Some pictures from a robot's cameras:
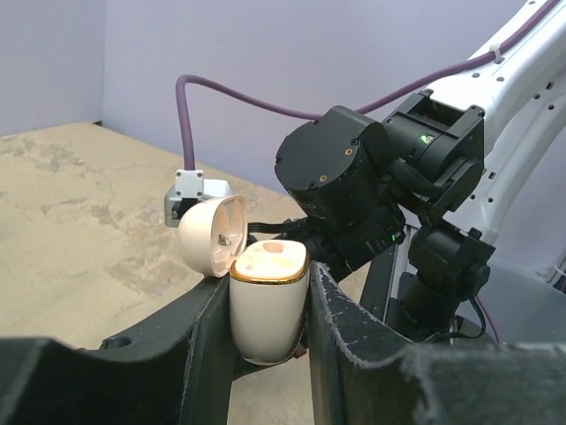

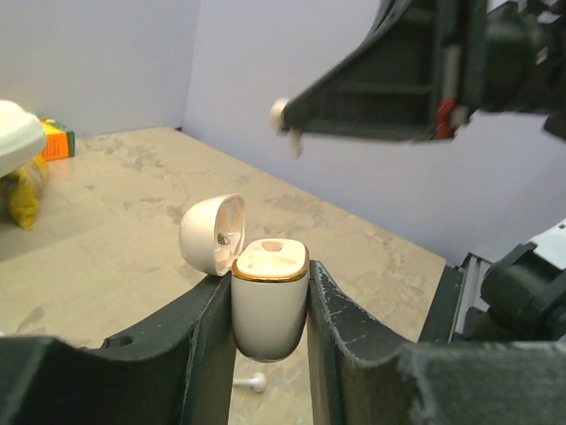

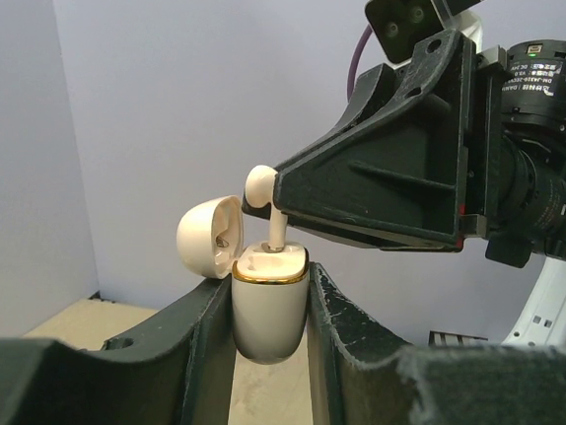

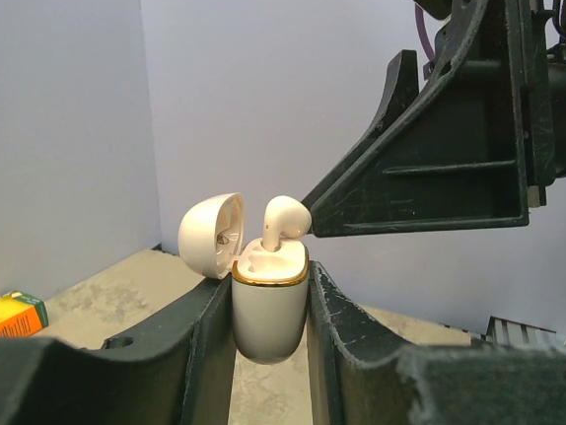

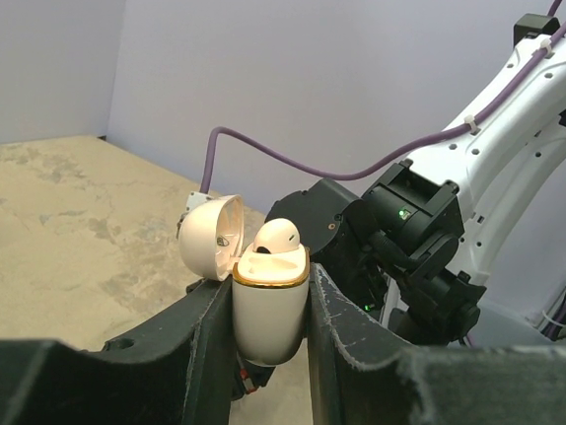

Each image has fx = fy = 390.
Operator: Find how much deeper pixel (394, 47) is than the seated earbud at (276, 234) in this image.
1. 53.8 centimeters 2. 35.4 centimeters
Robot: 1
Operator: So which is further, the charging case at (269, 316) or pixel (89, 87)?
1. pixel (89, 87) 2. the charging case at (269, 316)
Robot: 1
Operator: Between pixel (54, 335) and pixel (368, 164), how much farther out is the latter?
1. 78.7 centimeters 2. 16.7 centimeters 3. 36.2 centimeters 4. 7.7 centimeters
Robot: 3
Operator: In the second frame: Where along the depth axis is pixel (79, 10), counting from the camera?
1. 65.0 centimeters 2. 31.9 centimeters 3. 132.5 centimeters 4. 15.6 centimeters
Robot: 1
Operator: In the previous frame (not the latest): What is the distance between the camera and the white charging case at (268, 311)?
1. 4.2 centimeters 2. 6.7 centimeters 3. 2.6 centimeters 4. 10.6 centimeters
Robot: 4
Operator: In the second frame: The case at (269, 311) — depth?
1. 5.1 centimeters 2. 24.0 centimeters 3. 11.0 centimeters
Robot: 3
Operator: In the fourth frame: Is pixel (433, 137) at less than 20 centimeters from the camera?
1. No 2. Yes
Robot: 2
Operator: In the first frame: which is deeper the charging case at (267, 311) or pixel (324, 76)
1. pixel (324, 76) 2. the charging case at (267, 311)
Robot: 1
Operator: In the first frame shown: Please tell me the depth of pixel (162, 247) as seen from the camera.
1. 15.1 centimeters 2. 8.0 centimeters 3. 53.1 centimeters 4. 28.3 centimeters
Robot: 3
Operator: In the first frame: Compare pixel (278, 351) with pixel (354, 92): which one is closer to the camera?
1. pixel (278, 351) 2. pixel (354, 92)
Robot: 1
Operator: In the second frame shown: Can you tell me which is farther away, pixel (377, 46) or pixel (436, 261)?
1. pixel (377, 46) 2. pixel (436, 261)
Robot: 2
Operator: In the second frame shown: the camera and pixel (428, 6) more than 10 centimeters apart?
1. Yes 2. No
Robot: 1
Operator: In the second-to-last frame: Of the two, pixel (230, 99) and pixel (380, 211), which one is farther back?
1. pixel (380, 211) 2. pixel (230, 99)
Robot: 2
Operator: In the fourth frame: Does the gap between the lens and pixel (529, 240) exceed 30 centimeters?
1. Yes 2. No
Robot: 1
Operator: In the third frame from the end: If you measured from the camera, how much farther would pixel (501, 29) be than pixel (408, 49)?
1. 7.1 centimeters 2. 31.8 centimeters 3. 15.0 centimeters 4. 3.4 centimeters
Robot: 2
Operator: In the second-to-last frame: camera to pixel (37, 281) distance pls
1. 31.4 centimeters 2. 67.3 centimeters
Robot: 2
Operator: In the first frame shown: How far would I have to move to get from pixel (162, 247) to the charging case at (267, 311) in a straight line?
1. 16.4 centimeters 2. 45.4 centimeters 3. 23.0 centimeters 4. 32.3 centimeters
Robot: 2
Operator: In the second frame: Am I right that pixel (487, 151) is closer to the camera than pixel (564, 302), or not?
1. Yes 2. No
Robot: 2
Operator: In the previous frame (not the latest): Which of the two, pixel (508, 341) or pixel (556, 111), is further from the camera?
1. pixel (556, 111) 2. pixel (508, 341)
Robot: 2
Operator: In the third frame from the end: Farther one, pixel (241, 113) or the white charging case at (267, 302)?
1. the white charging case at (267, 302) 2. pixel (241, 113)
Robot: 2
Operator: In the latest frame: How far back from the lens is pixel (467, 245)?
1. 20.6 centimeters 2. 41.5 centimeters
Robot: 2
